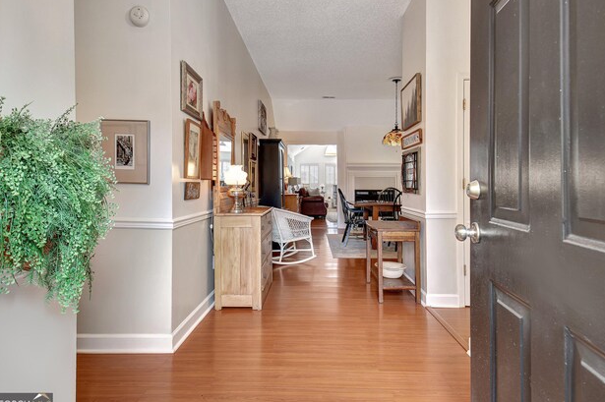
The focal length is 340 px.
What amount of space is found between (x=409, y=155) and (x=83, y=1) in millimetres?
3110

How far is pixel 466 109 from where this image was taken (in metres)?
3.12

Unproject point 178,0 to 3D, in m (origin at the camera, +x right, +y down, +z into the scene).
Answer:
(-0.86, -1.40, 2.38)

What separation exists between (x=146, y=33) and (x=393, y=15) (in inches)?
109

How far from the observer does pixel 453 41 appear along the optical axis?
3.13 m

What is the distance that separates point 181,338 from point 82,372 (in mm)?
606

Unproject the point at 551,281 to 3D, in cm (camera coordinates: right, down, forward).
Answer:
(50, 16, 67)

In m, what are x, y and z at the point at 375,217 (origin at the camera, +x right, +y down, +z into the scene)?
(1.20, 0.28, 5.57)

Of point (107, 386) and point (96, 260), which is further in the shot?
point (96, 260)

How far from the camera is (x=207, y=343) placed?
2401 millimetres

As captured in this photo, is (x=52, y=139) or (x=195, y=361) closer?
(x=52, y=139)

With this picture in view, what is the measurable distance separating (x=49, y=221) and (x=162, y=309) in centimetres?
165

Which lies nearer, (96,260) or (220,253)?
(96,260)

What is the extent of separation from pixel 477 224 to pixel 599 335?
502 millimetres

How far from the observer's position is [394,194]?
25.3 feet

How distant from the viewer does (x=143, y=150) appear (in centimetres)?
230

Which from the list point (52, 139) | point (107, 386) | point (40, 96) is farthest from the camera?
point (107, 386)

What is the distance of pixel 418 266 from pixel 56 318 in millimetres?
2896

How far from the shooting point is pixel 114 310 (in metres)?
2.33

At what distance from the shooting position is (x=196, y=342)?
2423mm

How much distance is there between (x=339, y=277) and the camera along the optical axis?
4132 mm

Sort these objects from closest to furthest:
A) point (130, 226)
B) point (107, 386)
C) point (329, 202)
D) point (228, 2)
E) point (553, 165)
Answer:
point (553, 165) < point (107, 386) < point (130, 226) < point (228, 2) < point (329, 202)

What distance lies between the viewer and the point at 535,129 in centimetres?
74
